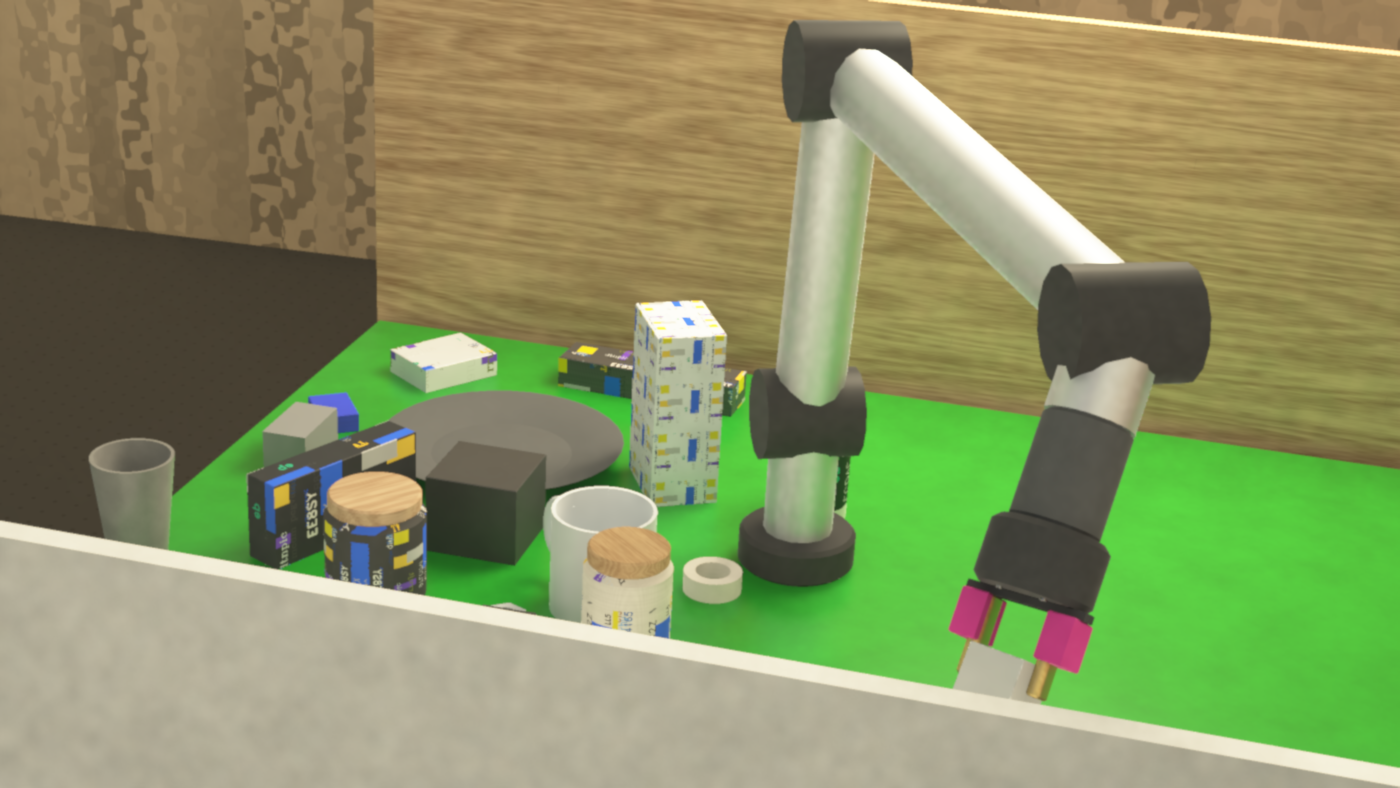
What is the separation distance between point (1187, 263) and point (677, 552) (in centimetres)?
67.7

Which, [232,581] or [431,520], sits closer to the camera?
[232,581]

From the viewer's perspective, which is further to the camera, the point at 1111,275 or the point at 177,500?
the point at 177,500

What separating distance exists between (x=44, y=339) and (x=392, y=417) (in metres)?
2.41

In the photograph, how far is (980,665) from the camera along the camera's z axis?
1.30m

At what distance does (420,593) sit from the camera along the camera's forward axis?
5.736ft

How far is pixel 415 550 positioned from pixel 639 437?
332mm

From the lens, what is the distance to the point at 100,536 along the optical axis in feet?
11.26

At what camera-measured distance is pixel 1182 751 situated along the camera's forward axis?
1.17 m

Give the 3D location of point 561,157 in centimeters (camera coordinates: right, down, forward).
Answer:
(-15.6, -26.7, 226.4)

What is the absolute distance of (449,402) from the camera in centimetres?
212.4

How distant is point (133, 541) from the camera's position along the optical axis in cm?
177.2

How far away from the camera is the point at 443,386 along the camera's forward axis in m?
2.20

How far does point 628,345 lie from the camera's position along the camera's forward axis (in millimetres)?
2330

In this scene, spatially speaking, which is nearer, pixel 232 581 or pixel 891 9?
pixel 232 581

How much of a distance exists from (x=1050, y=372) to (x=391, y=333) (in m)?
1.16

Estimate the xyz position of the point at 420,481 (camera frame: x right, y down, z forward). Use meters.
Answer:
(-0.276, 0.087, 1.983)

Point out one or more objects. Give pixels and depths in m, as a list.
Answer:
- jar [376, 532]: 1.696 m
- box [677, 402]: 1.917 m
